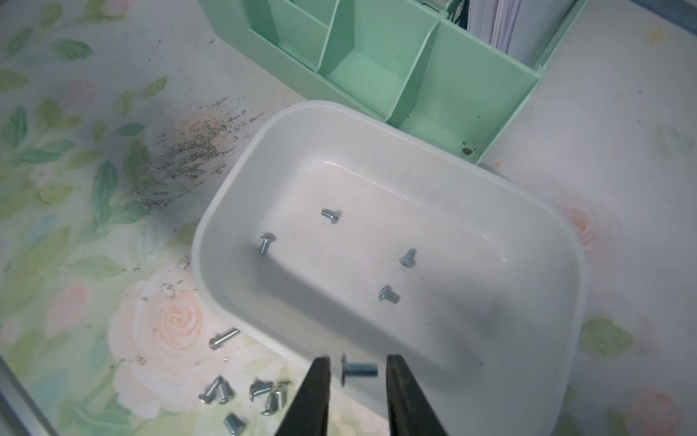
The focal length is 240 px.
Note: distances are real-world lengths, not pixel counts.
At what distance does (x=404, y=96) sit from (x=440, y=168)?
7.0cm

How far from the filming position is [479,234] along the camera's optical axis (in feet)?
0.754

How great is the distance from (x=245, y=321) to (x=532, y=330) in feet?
0.660

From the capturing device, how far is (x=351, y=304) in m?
0.215

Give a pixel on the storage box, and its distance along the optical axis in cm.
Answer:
(233, 226), 19.6 cm

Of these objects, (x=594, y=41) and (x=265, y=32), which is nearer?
(x=265, y=32)

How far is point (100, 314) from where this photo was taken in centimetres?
21.4

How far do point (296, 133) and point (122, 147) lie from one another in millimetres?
198

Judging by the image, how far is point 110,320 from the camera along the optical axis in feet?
0.698

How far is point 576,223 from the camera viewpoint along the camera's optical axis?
237 millimetres

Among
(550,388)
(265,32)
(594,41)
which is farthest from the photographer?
(594,41)

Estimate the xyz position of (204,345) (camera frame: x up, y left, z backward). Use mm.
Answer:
(-96, 125, -209)

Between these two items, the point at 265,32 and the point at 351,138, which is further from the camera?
the point at 265,32

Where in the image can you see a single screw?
(358,369)

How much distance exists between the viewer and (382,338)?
0.208 meters

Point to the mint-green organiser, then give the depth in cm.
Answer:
[376,56], 24.2 cm

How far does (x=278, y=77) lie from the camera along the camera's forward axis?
0.272m

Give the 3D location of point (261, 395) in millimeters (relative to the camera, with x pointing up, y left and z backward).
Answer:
(-130, 73, -200)

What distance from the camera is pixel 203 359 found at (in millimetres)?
206

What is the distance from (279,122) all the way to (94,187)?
0.212 metres

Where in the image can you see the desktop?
[56, 245]
